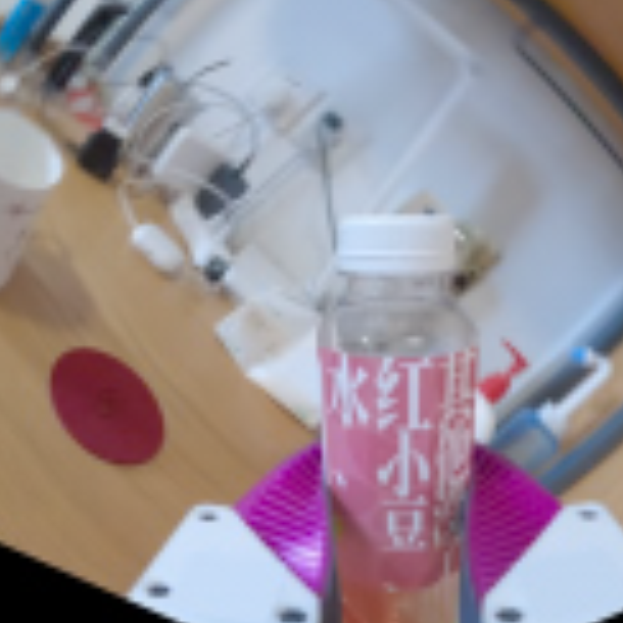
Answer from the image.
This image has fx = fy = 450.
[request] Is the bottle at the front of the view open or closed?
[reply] The bottle is closed with a white cap.
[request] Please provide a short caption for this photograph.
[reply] A gripper holds a labelled drink bottle above a wooden desk cluttered with cables and chargers.
[request] Guess how far the spot at [349, 84] is from the lens. Measure in cm. Number only.
[reply] 54.5
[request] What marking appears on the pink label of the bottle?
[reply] Large white Chinese characters
